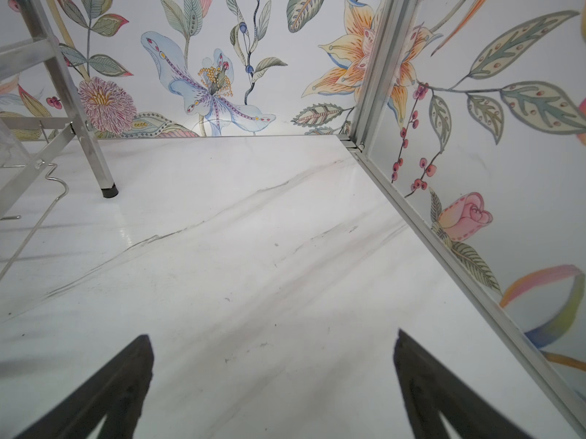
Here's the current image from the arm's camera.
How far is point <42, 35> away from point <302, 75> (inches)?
14.1
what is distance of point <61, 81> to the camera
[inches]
7.5
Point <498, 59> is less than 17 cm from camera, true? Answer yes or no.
No.
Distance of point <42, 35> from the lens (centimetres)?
17.2
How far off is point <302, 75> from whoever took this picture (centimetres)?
43.7
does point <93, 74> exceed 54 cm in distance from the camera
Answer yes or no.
No.
